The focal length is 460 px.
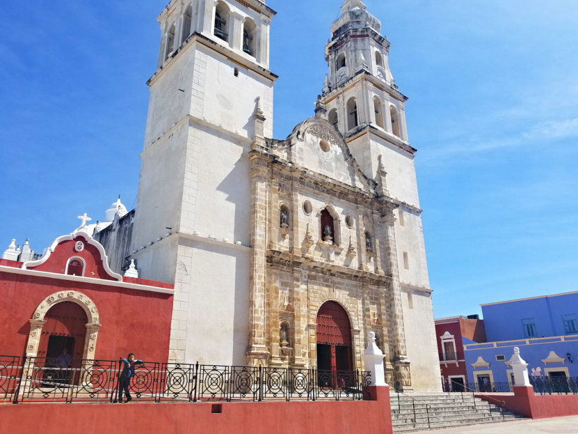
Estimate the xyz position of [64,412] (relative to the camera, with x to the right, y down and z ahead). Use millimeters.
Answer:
(-4053, 3526, 8215)

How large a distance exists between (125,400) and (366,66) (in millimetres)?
21528

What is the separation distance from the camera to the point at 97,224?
27411mm

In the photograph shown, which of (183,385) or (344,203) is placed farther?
(344,203)

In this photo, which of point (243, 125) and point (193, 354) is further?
point (243, 125)

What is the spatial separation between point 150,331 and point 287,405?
15.1 ft

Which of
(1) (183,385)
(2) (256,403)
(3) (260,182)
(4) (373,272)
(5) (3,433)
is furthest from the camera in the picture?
(4) (373,272)

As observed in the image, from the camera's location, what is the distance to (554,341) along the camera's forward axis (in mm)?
31488

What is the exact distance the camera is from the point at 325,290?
17970 mm

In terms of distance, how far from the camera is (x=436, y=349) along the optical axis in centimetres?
2196

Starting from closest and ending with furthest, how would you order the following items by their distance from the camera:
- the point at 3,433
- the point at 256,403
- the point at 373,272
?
the point at 3,433 → the point at 256,403 → the point at 373,272

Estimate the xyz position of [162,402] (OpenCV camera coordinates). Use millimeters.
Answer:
(-2689, 3931, 9678)

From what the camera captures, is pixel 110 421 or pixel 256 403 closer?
pixel 110 421

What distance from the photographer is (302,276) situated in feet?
56.7

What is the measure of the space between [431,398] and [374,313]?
4.02 metres

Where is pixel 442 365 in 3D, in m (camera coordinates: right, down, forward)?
(11.91, 11.47, 35.33)

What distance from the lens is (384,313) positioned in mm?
19803

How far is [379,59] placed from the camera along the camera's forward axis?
1075 inches

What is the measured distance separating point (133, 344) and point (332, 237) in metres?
9.61

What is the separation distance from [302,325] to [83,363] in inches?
296

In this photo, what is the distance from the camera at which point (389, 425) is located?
501 inches

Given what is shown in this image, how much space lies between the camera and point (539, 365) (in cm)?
3156

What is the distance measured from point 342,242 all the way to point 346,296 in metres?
2.30
